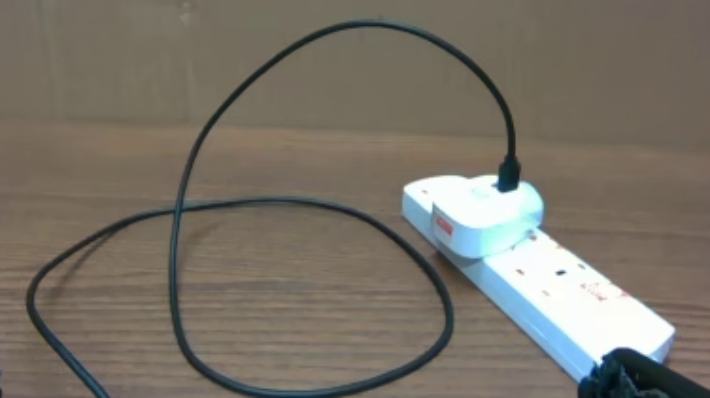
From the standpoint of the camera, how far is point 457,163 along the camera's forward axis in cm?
56.9

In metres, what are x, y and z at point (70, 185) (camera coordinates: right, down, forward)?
(-0.242, -0.011, 0.502)

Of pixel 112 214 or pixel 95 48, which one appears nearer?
pixel 112 214

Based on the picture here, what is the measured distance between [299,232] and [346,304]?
0.278 ft

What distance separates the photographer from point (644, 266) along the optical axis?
443 mm

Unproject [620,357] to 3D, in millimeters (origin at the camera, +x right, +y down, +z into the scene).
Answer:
(40, 24, 98)

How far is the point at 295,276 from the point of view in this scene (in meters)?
0.41

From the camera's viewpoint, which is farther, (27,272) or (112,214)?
(112,214)

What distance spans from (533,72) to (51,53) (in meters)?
0.48

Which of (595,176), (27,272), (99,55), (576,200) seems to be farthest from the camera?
(99,55)

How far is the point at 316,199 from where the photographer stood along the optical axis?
500 mm

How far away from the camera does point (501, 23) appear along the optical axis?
57.8 cm

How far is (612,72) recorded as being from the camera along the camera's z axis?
1.966ft

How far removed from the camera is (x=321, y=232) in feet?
1.50

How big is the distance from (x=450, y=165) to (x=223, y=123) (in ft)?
0.77

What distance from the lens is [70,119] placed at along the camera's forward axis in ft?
2.04

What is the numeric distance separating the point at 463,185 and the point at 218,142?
0.863ft

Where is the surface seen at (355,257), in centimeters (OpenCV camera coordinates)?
(-0.1, 4.0, 43.4)

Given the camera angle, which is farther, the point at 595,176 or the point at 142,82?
the point at 142,82

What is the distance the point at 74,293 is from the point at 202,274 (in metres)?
0.08

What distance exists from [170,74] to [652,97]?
475mm

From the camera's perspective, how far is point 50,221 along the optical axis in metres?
0.45

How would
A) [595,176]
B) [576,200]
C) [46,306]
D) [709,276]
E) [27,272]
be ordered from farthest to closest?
[595,176]
[576,200]
[709,276]
[27,272]
[46,306]
